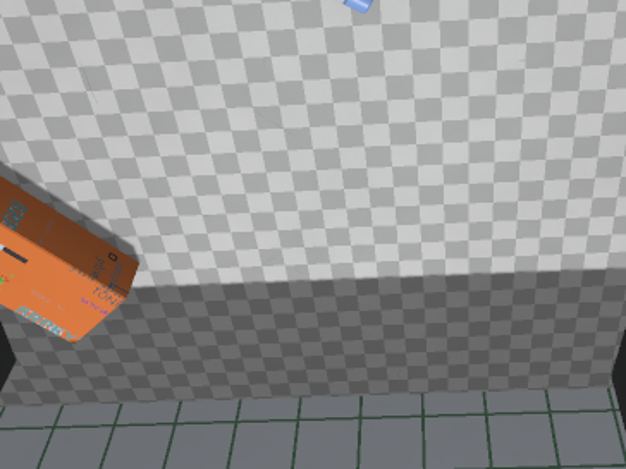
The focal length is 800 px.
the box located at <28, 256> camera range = 429 millimeters
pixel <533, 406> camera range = 661 millimeters
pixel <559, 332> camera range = 478 millimeters
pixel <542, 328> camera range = 477 millimeters
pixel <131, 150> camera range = 417 millimeters
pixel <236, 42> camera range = 372 millimeters
